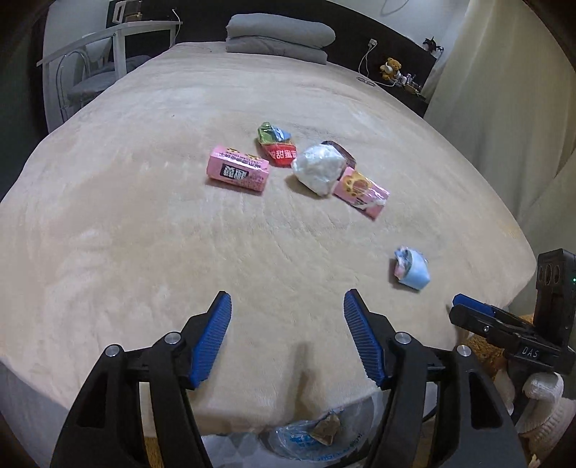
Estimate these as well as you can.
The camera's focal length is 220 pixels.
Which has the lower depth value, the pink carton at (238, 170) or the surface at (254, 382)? The surface at (254, 382).
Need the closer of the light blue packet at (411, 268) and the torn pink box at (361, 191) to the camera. The light blue packet.
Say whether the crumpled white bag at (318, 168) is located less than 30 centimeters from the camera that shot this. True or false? True.
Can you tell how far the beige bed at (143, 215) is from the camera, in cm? Approximately 17.7 centimeters.
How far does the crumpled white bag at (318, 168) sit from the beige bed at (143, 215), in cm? Approximately 18.3 centimeters.
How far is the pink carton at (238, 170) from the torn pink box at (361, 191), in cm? Approximately 14.1 centimeters.
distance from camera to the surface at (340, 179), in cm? Approximately 25.2 centimeters.
